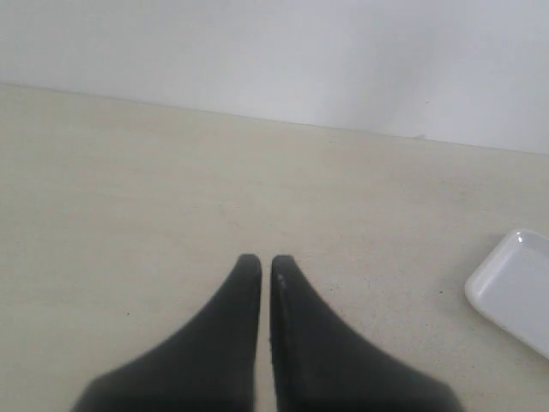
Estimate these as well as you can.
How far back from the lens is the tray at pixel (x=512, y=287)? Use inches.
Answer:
~16.7 in
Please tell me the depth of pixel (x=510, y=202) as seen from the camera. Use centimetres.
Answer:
~56.8 cm
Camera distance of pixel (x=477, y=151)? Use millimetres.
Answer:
~703 mm
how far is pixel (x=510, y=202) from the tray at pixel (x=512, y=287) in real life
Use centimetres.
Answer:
~18.1 cm
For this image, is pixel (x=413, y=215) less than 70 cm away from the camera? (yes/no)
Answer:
Yes
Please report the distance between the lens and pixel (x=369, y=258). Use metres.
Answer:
~0.426 m
